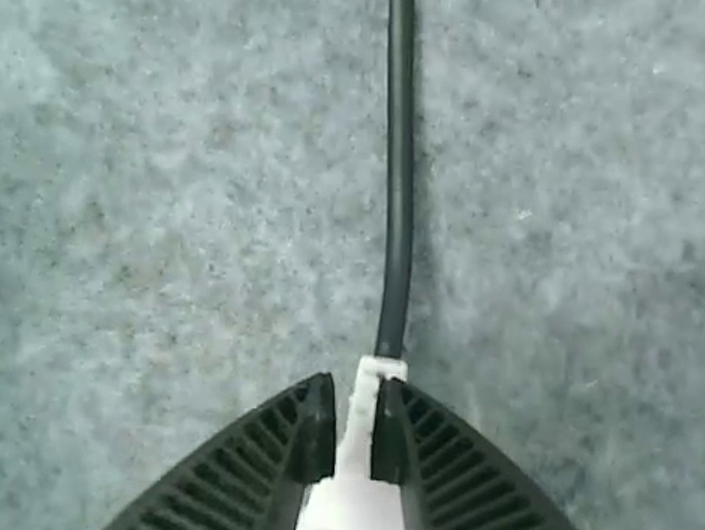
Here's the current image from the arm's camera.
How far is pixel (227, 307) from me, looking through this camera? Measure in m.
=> That's 0.151 meters.
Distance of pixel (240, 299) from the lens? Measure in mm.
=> Somewhere near 151 millimeters.
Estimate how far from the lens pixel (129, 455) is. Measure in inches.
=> 6.0 inches or so.
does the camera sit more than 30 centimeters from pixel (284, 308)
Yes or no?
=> no
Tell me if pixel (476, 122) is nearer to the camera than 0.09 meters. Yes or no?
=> no
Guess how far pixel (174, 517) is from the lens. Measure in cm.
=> Its depth is about 9.0 centimeters.
